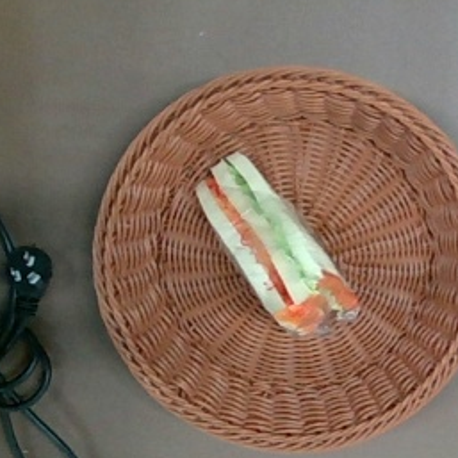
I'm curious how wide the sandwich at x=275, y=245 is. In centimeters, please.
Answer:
5.0 centimeters
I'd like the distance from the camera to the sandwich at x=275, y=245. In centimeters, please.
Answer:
46.2 centimeters
